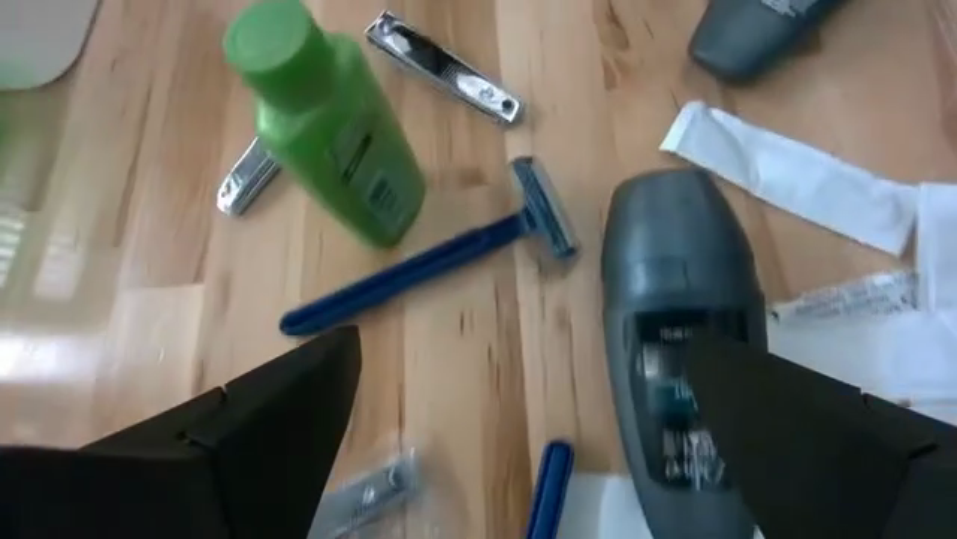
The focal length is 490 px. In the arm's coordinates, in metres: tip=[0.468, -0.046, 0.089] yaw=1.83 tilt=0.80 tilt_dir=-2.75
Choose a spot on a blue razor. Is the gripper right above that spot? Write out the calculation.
Blue razor: pixel (434, 262)
Spot straight below the gripper: (537, 409)
Gap right in the picture ≈ -0.036 m
Gap up in the picture ≈ 0.054 m
Picture right, in the arm's axes = (cos(yaw), sin(yaw)) = (cos(1.83), sin(1.83)) = (-0.256, 0.967)
Picture up, in the arm's axes = (-sin(yaw), cos(yaw)) = (-0.967, -0.256)
Move = gap right × picture right + gap up × picture up = -0.036 × (-0.256, 0.967) + 0.054 × (-0.967, -0.256) = (-0.043, -0.049) m
Goal = tip + move = (0.468, -0.046) + (-0.043, -0.049) = (0.425, -0.095) m
Distance to move = √((-0.043)² + (-0.049)²) = 0.065 m
Lined up (within 0.02 m)? 0.065 ≥ 0.02, so no
